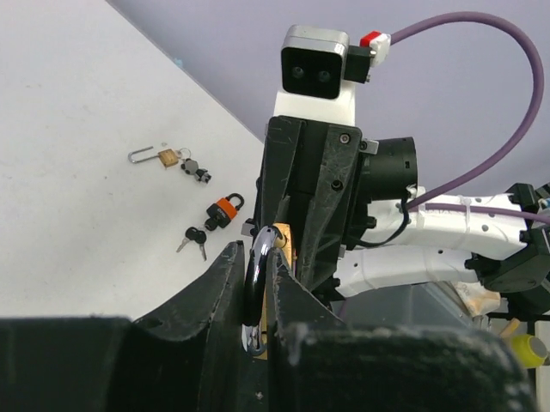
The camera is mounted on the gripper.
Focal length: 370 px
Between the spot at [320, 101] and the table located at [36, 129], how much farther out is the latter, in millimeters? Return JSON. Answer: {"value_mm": 319}
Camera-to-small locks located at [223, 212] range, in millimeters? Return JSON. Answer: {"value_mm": 668}
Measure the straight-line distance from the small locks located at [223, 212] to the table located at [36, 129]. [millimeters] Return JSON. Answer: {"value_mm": 328}
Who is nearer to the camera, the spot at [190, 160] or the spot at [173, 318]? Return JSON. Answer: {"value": "spot at [173, 318]"}
